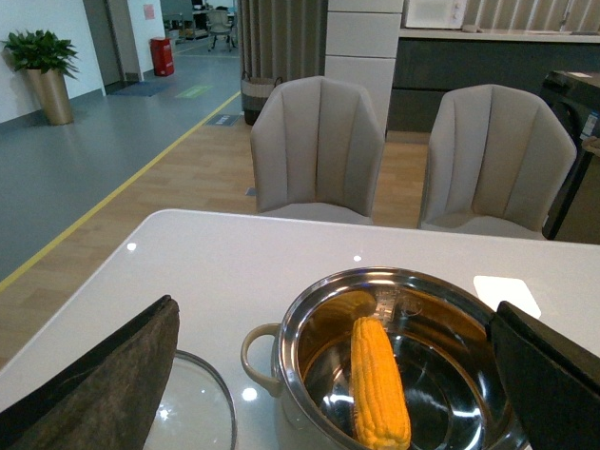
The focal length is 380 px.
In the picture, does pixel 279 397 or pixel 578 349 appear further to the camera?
pixel 279 397

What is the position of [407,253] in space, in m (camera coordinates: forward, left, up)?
(0.749, -0.212, -0.056)

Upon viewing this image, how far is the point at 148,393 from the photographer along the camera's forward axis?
83mm

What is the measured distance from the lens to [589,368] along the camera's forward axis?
0.07m

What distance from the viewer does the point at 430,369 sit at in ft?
1.44

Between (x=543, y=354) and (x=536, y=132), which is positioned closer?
(x=543, y=354)

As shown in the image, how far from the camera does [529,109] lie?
132.3 centimetres

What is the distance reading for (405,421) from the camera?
31.7cm

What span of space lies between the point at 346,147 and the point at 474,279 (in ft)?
2.80

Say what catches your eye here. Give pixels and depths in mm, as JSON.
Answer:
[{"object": "lid", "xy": [199, 416], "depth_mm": 446}]

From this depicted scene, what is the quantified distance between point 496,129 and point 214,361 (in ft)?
4.21

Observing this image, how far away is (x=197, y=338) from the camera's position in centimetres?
55.5

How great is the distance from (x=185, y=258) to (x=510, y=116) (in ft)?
4.01

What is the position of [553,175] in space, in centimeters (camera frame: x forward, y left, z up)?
(130.7, -87.7, 17.1)

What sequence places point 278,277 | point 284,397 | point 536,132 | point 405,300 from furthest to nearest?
point 536,132 → point 278,277 → point 405,300 → point 284,397

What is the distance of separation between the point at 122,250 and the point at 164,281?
0.462 ft

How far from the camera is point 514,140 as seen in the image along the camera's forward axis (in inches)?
52.97

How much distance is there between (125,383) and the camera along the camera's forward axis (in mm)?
73
